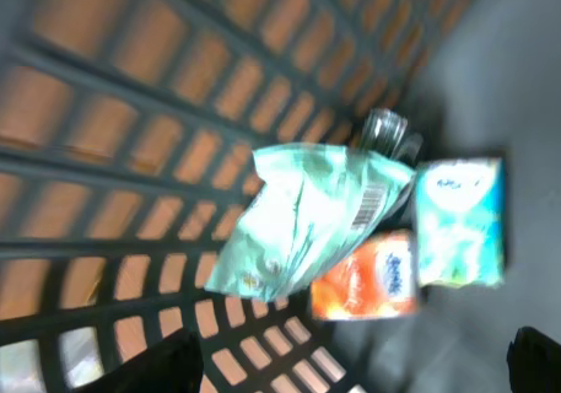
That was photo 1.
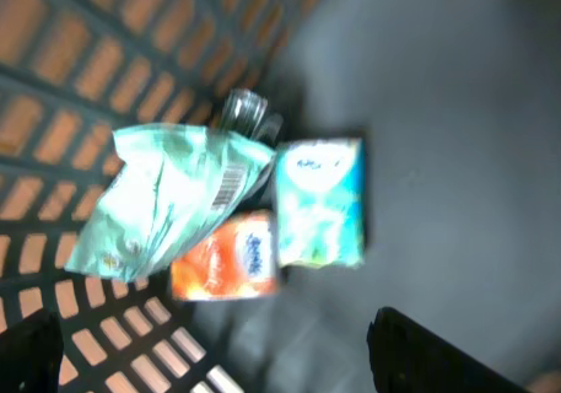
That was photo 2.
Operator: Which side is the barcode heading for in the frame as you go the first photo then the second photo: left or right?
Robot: left
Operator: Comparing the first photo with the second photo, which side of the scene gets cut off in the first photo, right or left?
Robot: right
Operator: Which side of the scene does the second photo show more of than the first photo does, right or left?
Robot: right
